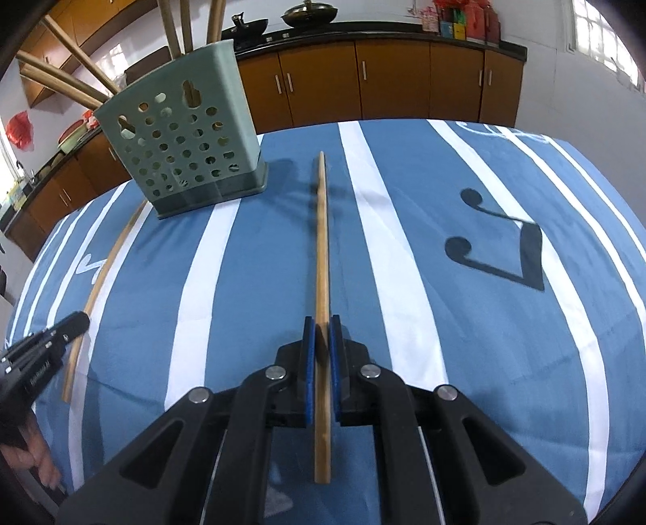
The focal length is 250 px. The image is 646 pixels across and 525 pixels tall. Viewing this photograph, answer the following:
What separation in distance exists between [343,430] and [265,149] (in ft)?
0.950

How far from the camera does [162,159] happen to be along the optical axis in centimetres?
17.2

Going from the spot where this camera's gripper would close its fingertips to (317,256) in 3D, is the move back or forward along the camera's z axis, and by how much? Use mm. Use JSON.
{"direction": "forward", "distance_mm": 30}

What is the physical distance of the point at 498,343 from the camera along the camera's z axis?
0.350 ft

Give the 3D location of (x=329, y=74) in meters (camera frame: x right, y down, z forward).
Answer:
(0.038, -0.937, 0.971)

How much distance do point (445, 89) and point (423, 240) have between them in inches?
56.94

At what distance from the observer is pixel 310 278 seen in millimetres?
152

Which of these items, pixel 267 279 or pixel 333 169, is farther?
pixel 333 169

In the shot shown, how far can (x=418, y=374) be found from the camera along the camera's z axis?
10.7 centimetres

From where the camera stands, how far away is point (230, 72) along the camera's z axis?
5.39 inches

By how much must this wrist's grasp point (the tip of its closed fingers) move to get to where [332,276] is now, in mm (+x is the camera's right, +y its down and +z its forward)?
(6, -28, 21)

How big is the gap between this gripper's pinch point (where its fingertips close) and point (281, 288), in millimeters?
39

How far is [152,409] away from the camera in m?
0.106

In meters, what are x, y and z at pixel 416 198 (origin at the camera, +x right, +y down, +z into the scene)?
(0.077, -0.053, 0.186)

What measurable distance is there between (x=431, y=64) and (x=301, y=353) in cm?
149.2

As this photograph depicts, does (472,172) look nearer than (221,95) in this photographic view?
No

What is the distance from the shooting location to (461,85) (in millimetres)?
985

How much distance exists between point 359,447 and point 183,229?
217mm

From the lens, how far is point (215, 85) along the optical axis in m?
0.132

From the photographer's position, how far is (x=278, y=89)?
1.006 meters

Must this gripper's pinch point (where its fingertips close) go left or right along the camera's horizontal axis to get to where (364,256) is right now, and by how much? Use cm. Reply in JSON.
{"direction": "right", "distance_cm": 2.6}

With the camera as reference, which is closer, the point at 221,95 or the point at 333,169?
the point at 221,95

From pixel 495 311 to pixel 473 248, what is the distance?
4.9cm

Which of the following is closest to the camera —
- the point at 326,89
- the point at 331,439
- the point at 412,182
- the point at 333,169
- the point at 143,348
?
the point at 331,439

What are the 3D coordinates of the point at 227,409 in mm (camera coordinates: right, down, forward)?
(-28, 43, 60)

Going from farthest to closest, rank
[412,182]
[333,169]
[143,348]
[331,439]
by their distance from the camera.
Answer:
[333,169]
[412,182]
[143,348]
[331,439]

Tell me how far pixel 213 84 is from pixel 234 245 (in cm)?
12.4
